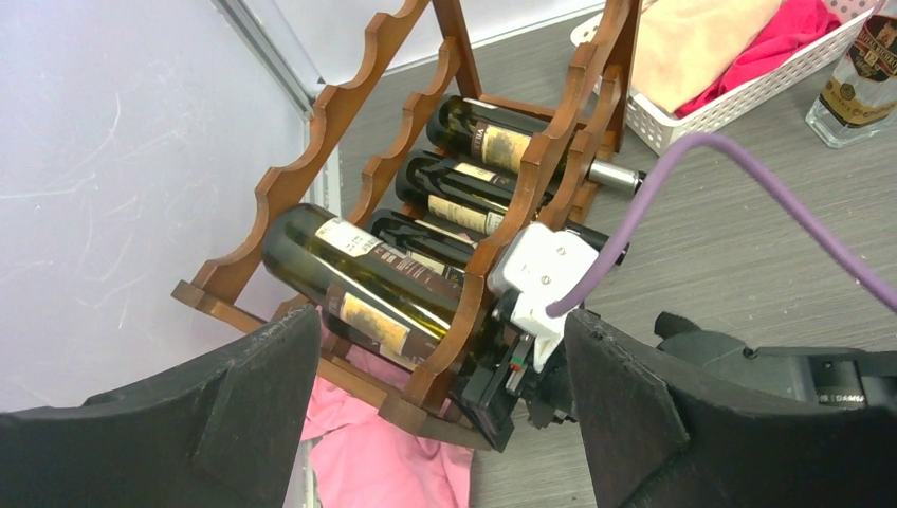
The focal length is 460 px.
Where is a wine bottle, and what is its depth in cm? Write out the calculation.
Pixel: (368, 285)
Endpoints: (336, 316), (380, 240)
Size in the image = √((380 − 336)² + (316 − 240)²) = 88 px
Real size ≈ 6.9 cm
Depth = focal length × real size / size in the image = 460 × 6.9 / 88 = 36.1 cm
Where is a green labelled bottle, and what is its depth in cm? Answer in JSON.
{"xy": [431, 246], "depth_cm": 53.2}
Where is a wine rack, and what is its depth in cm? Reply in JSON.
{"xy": [409, 406], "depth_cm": 28.3}
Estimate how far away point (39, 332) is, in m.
0.319
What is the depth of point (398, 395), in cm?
29.5
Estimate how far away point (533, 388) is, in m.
0.284
